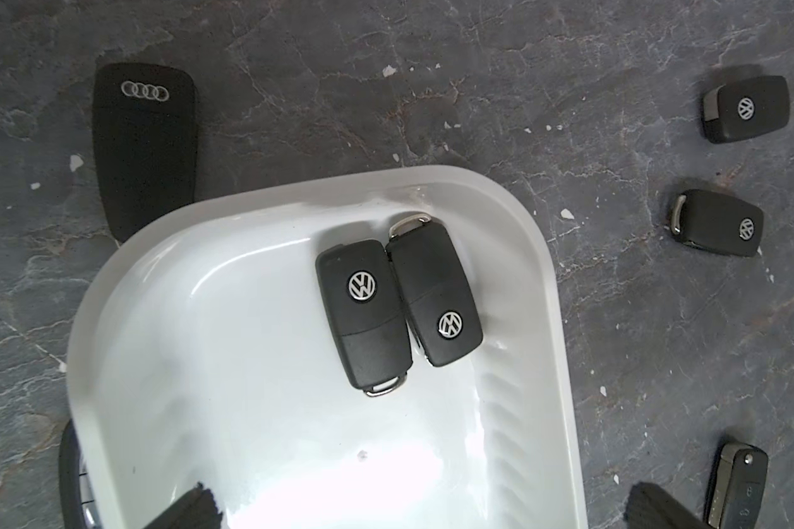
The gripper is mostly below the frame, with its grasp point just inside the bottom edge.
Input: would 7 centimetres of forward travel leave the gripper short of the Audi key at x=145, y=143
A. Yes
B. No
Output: A.
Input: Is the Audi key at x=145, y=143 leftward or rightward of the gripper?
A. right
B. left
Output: B.
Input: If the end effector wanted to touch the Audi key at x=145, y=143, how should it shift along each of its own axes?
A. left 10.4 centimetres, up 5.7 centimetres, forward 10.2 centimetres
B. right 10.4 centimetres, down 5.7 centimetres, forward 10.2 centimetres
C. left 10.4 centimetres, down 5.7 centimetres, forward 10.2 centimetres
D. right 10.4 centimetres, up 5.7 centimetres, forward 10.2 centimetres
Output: A.
